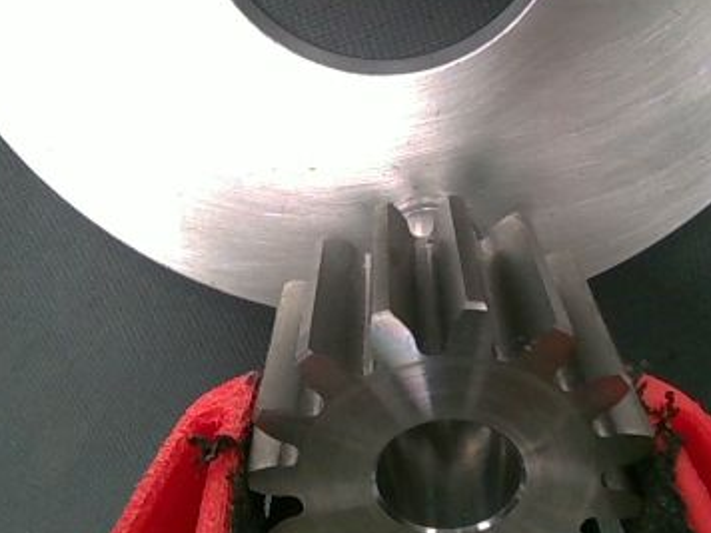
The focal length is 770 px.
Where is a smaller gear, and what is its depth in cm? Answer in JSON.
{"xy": [452, 420], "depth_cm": 7.6}
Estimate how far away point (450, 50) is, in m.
0.111
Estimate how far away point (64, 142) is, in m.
0.115
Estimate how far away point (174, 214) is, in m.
0.120
